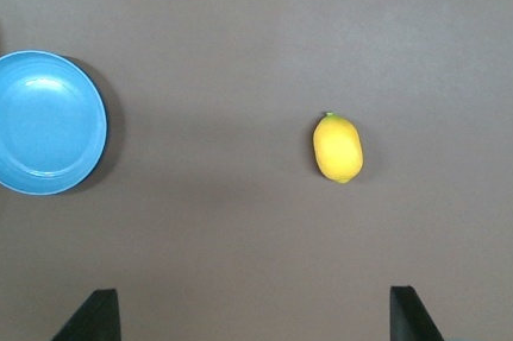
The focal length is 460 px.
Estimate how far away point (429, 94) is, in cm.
61.5
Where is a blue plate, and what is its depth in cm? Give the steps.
Position in the image: (36, 113)
Edge pixels: (35, 51), (35, 194)
Size in the image = 194 - 51 = 143 px
True size ≈ 19.5 cm
Depth = focal length · true size / size in the image = 460 · 19.5 / 143 = 62.7 cm
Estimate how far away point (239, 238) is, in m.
0.645
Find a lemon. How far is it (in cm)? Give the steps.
Position in the image: (335, 137)
Edge pixels: (332, 113), (343, 182)
Size in the image = √((343 - 332)² + (182 - 113)²) = 70 px
True size ≈ 8.6 cm
Depth = focal length · true size / size in the image = 460 · 8.6 / 70 = 56.5 cm
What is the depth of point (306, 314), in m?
0.651
